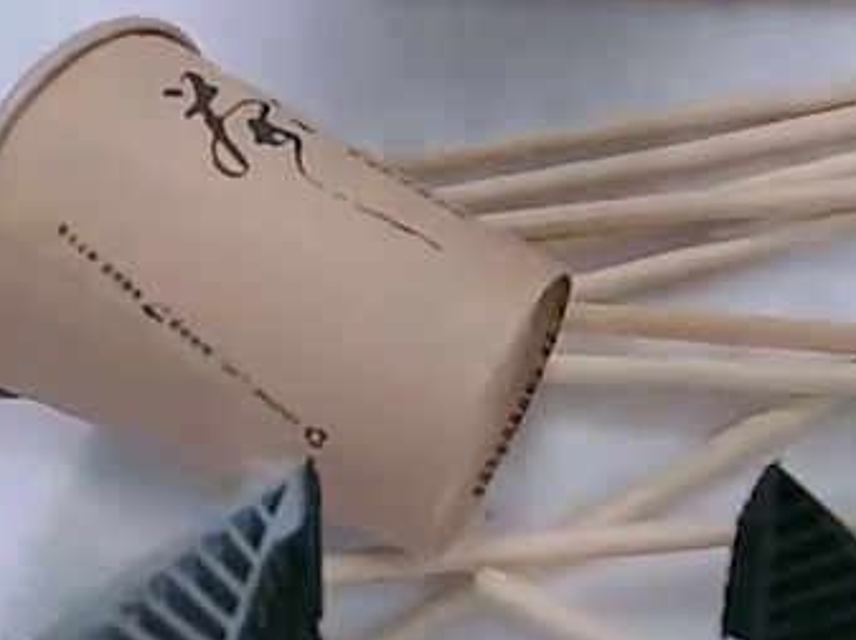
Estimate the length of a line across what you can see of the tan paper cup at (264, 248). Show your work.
Actual size ≈ 4.9 cm
Endpoints: (165, 447), (323, 132)
Size in pixels = √((323 − 165)² + (447 − 132)²) = 352 px
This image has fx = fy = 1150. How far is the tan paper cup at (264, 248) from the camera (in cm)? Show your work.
Distance = focal length × actual size / size in pixels = 1150 × 4.9 / 352 = 16.0 cm
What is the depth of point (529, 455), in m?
0.194
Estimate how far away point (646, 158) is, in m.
0.201
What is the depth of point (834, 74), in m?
0.199
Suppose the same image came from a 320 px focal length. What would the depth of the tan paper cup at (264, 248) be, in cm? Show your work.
Distance = focal length × actual size / size in pixels = 320 × 4.9 / 352 = 4.5 cm
